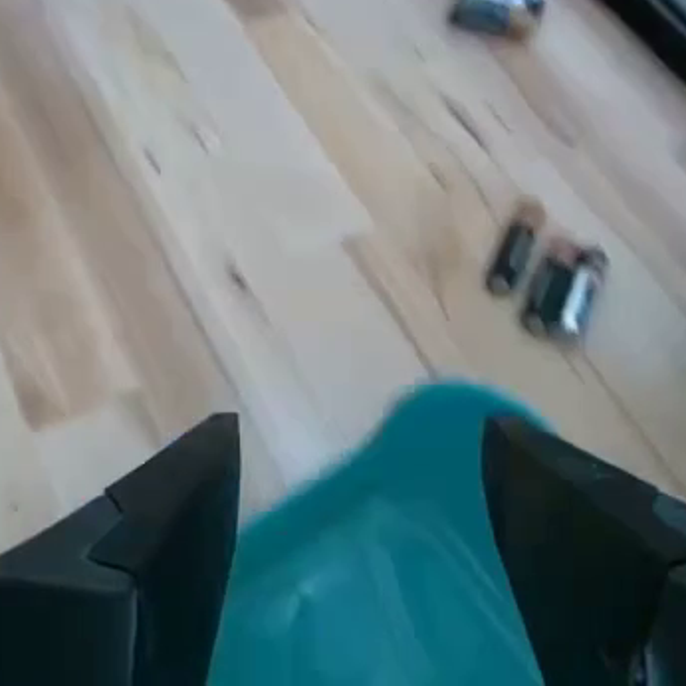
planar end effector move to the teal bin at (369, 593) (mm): 15 to the right; 112 down
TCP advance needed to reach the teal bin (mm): 87
